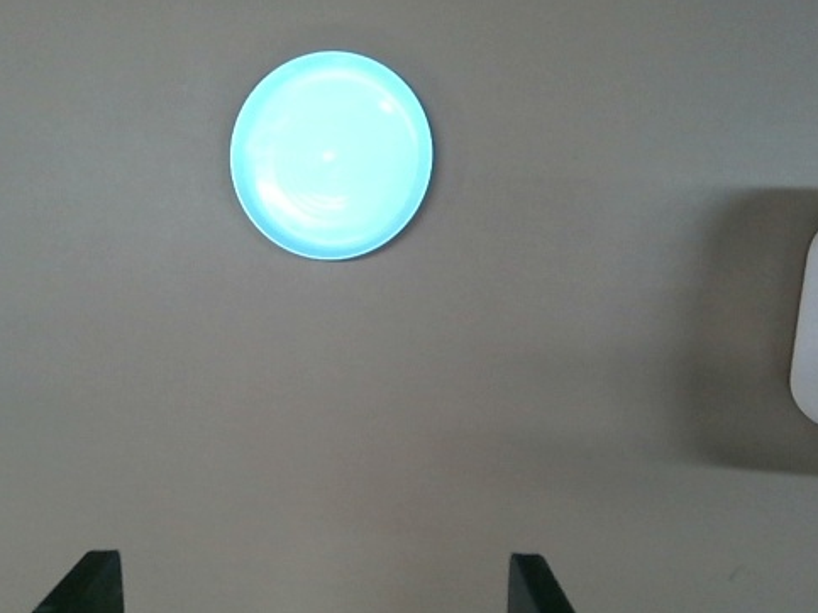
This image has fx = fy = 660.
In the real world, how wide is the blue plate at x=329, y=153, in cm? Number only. 18.8
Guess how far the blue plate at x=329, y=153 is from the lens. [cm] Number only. 60.6
